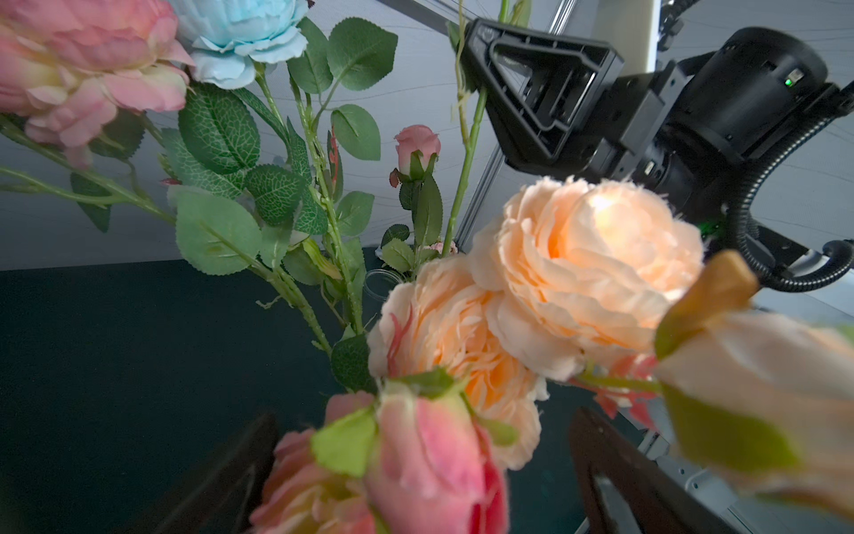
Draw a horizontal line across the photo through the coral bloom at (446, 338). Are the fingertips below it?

yes

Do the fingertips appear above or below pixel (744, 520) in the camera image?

above

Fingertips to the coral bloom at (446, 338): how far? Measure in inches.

1.2 in

